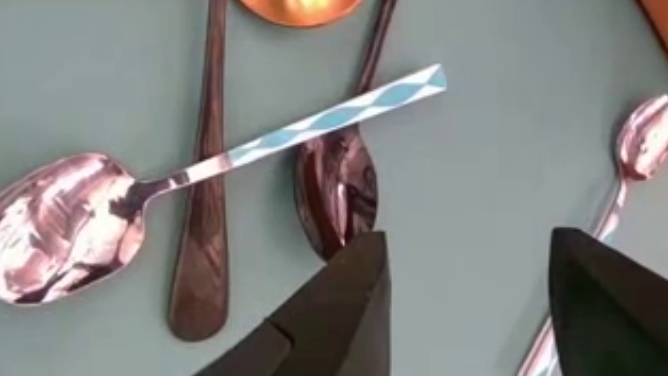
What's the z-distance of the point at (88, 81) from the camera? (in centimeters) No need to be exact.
That's 21 cm.
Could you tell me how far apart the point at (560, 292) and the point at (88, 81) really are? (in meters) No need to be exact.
~0.16 m
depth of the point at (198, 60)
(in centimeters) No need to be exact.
I'd estimate 23 cm.
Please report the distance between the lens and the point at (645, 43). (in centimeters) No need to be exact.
38 cm from the camera.
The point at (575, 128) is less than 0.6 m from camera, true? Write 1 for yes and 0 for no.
1
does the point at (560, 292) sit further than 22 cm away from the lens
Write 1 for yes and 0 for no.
0
